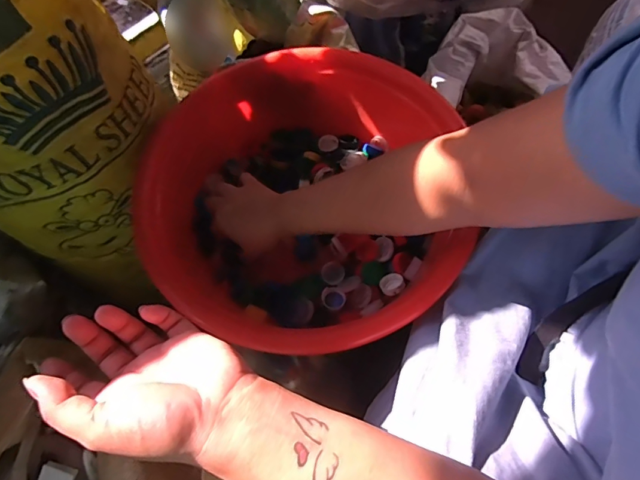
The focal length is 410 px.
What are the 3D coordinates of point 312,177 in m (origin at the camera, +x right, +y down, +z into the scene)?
(-0.011, -0.089, 0.586)

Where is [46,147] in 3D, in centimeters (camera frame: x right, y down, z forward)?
(-28.1, -9.5, 42.4)

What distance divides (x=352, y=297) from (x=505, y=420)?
232 mm

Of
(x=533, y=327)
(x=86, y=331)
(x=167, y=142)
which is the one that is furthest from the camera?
(x=167, y=142)

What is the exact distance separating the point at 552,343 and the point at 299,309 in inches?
11.42

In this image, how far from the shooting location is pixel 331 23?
621 mm

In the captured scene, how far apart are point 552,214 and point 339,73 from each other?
36.4cm

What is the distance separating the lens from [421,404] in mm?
331

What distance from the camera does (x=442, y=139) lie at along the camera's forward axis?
341 millimetres

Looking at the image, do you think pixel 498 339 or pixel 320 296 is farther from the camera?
pixel 320 296

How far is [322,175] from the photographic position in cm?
57.2

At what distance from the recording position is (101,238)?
0.553 m

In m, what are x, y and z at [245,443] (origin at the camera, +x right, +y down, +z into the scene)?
(-0.038, 0.105, 0.212)

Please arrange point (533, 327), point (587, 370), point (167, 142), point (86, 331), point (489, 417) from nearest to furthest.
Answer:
1. point (86, 331)
2. point (489, 417)
3. point (587, 370)
4. point (533, 327)
5. point (167, 142)

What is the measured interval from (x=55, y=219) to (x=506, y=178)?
49.7 centimetres

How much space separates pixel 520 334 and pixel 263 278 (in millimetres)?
316

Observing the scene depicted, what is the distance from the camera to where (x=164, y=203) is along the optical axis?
498 mm

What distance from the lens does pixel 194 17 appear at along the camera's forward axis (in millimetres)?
596

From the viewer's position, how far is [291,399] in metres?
0.237

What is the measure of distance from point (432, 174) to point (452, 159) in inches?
0.77

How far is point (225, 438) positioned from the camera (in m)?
0.211

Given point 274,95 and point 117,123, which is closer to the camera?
point 117,123

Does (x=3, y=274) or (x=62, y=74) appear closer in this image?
(x=62, y=74)
